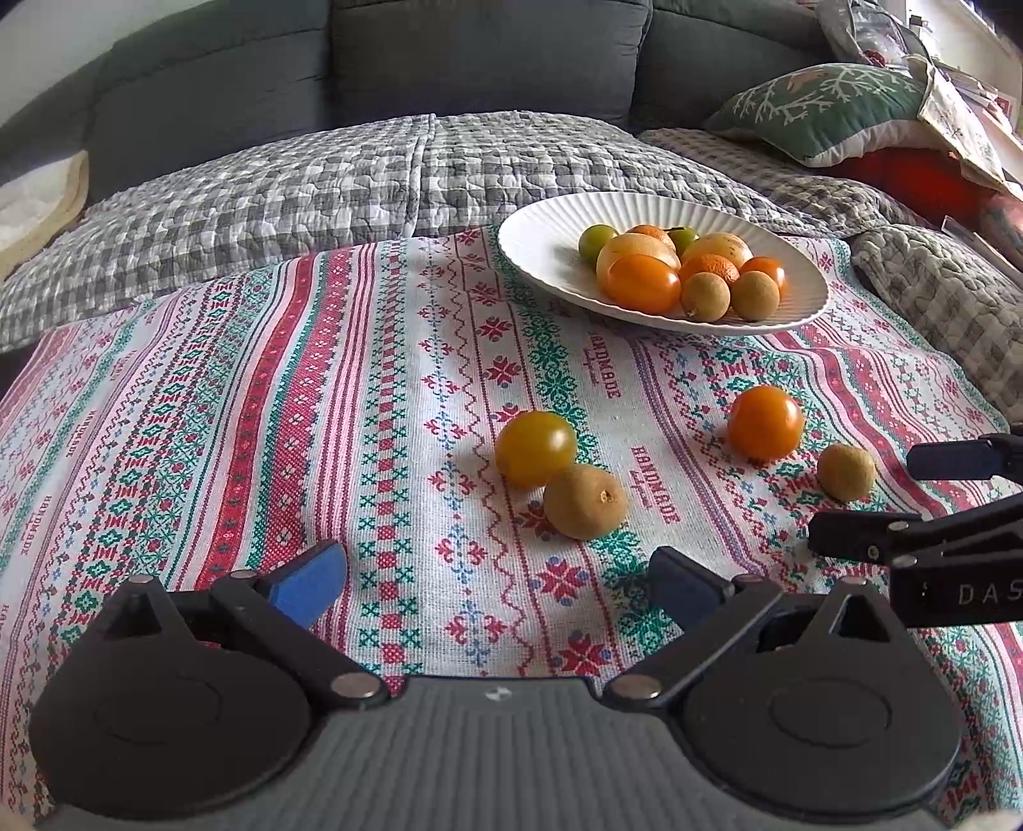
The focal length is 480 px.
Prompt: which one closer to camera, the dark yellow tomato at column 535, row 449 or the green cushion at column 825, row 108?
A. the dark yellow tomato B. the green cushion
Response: A

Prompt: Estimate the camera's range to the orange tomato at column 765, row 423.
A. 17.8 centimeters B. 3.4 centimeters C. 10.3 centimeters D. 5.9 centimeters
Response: A

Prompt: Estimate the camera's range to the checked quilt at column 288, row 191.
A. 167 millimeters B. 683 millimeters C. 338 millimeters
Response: C

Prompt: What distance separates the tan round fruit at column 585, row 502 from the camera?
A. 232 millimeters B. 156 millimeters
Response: B

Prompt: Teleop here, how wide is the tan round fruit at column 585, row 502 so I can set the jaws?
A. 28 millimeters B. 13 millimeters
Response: A

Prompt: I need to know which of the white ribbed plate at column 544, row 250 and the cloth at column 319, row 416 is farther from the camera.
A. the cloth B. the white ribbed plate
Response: B

